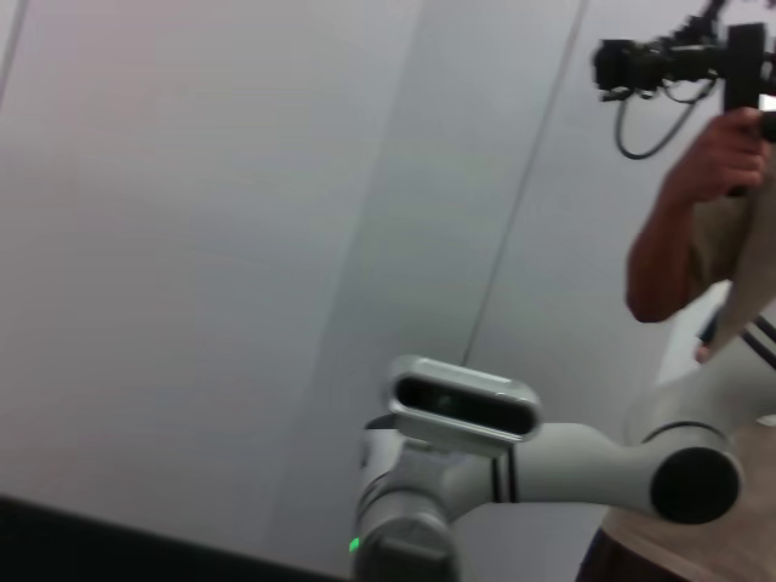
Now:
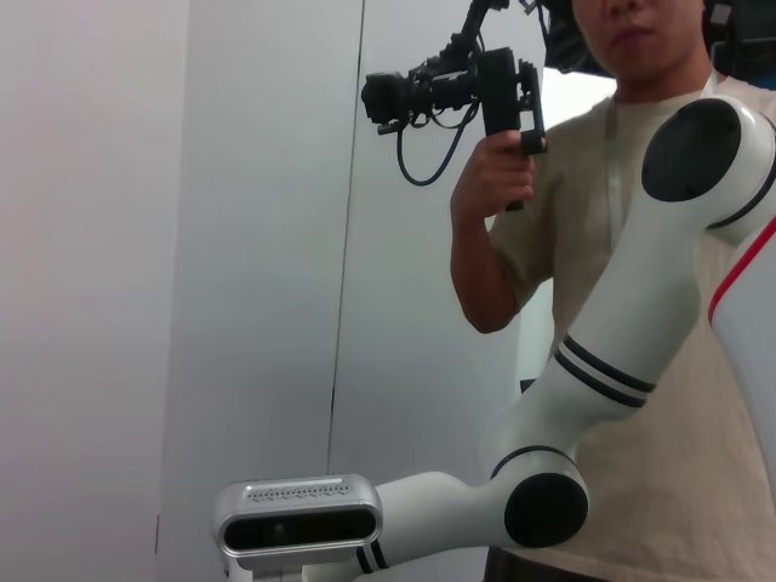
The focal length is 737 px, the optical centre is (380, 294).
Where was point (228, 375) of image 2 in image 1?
[372, 312]
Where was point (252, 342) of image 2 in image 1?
[402, 287]
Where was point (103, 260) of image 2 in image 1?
[306, 163]
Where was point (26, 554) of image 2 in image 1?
[182, 409]
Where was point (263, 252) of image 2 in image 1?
[432, 204]
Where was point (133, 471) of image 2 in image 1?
[288, 361]
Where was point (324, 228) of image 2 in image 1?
[496, 193]
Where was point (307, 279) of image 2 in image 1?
[467, 239]
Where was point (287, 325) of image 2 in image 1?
[438, 279]
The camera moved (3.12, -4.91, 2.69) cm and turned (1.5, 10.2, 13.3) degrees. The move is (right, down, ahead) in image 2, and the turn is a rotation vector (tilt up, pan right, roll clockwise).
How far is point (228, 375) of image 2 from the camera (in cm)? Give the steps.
Match in image 1: (372, 312)
Lens distortion: small
Without the rotation = (372, 312) rotated by (-1.5, -10.2, -13.3) degrees = (247, 348)
Shift in y = 348 - 375 = -27 px
Pixels from centre = 348 - 294 = 54 px
Depth = (focal length * move down - pixels from centre * move ahead) / shift = (737 * (-4.91) - 54 * 2.69) / (-27) = (-3618.67 - 145.26) / (-27) = -3763.93 / (-27) = 139.4 cm
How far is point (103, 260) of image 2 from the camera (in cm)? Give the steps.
Match in image 1: (306, 163)
Lens distortion: small
Without the rotation = (306, 163) rotated by (-1.5, -10.2, -13.3) degrees = (144, 215)
Shift in y = 215 - 260 = -45 px
Pixels from centre = 215 - 294 = -79 px
Depth = (focal length * move down - pixels from centre * move ahead) / shift = (737 * (-4.91) - (-79) * 2.69) / (-45) = (-3618.67 - (-212.51)) / (-45) = -3406.16 / (-45) = 75.7 cm
